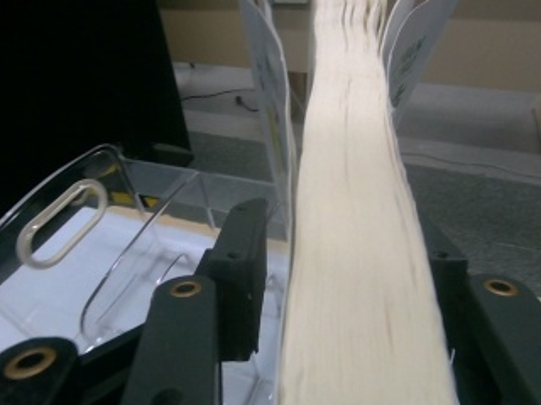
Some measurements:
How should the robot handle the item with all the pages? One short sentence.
Grip it firmly across both covers so the pages don't splay open.
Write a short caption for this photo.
Gripper around a thick paperback
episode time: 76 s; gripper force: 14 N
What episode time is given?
76 s
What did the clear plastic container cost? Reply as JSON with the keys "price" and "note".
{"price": null, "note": "The photo doesn't show what the container cost, so I can't tell."}
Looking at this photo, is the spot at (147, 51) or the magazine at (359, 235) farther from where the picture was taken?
spot at (147, 51)
